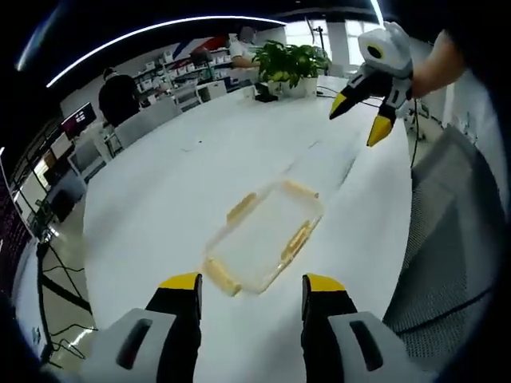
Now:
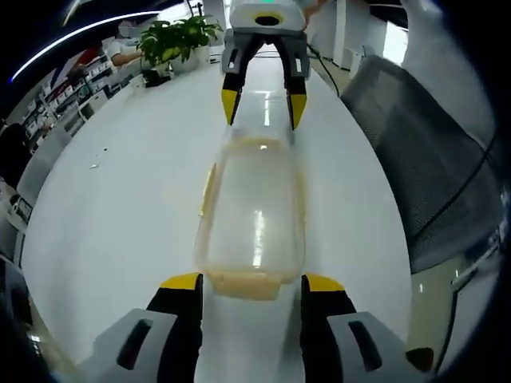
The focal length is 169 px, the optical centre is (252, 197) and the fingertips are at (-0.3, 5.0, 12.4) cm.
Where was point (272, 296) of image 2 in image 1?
[230, 293]
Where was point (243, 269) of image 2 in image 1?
[224, 267]
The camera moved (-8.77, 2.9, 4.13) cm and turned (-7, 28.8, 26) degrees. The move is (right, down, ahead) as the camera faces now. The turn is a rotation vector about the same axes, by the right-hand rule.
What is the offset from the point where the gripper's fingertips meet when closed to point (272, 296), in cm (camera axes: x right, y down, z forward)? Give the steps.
Same point in image 1: (230, 293)
Lens distortion: large, but it mostly cancels out here
With the camera's turn undone = (230, 293) rotated by (7, -28.8, -26) degrees = (185, 298)
Disparity in x = 185 − 272 = -87 px
Pixels from centre = 185 − 252 = -67 px
Depth = (focal length × move right − pixels from centre × move ahead) / disparity = (169 × (-8.77) − (-67) × 4.13) / (-87) = (-1482.13 − (-276.71)) / (-87) = -1205.42 / (-87) = 13.9 cm
Right of the camera ≈ 1.9 cm
Down from the camera ≈ 9.4 cm
From the fingertips = (right, down, depth) − fingertips = (1.9, 9.4, 13.9) − (-0.3, 5.0, 12.4) = (2.2, 4.4, 1.5) cm
Would the fingertips close on that exact spot? no
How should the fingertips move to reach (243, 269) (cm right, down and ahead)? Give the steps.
Same point in image 1: (224, 267)
Lens distortion: small
With the camera's turn undone = (224, 267) rotated by (7, -28.8, -26) degrees = (165, 281)
Disparity in x = 165 − 243 = -78 px
Pixels from centre = 165 − 252 = -87 px
Depth = (focal length × move right − pixels from centre × move ahead) / disparity = (169 × (-8.77) − (-87) × 4.13) / (-78) = (-1482.13 − (-359.31)) / (-78) = -1122.82 / (-78) = 14.4 cm
Right of the camera ≈ -0.8 cm
Down from the camera ≈ 6.5 cm
From the fingertips = (right, down, depth) − fingertips = (-0.8, 6.5, 14.4) − (-0.3, 5.0, 12.4) = (-0.5, 1.5, 2.0) cm
Would the fingertips close on that exact spot? no
